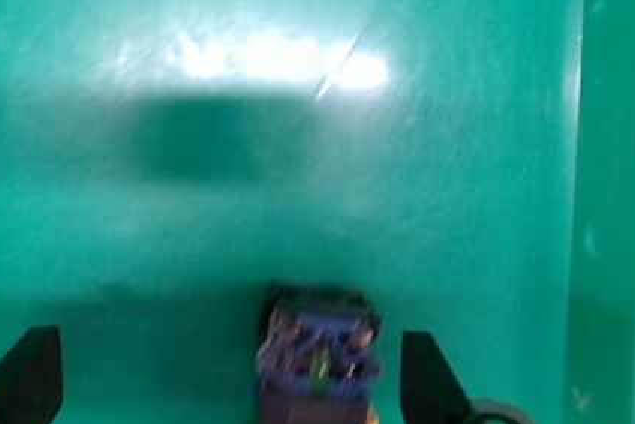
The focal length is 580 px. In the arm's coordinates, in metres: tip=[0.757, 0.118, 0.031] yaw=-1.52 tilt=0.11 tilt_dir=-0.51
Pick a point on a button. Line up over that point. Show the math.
Button: pixel (316, 369)
Spot straight below the gripper: (236, 308)
Gap right in the picture ≈ 0.024 m
Gap up in the picture ≈ -0.009 m
Picture right, in the arm's axes = (cos(yaw), sin(yaw)) = (cos(-1.52), sin(-1.52)) = (0.051, -0.999)
Picture up, in the arm's axes = (-sin(yaw), cos(yaw)) = (0.999, 0.051)
Move = gap right * picture right + gap up * picture up = 0.024 * (0.051, -0.999) + (-0.009) * (0.999, 0.051) = (-0.008, -0.024) m
New position = tip + move = (0.757, 0.118) + (-0.008, -0.024) = (0.749, 0.094) m
Length of the move = sqrt((-0.008)^2 + (-0.024)^2) = 0.025 m
Lined up to begin with (within 0.02 m)? 0.025 >= 0.02, so no
